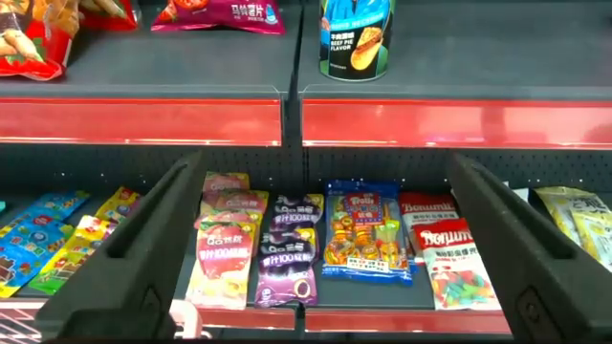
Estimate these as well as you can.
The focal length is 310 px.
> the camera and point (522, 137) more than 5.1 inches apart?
yes
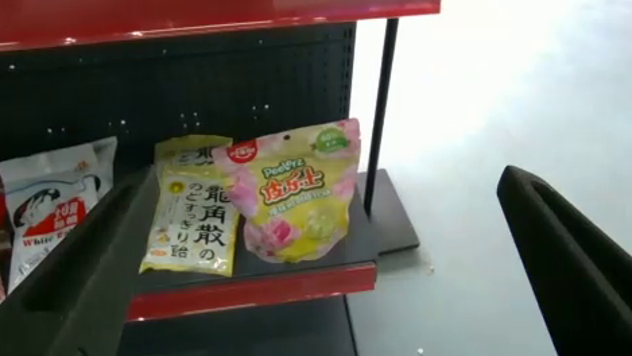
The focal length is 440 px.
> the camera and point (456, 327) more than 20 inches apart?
yes
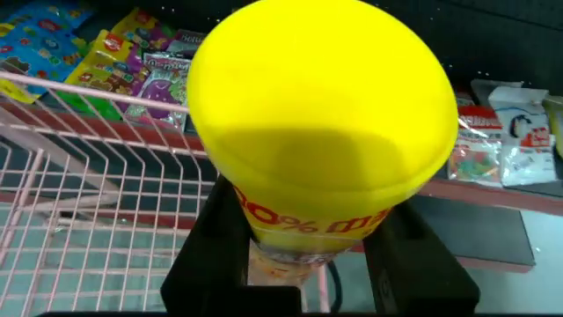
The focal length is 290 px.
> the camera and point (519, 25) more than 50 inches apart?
no
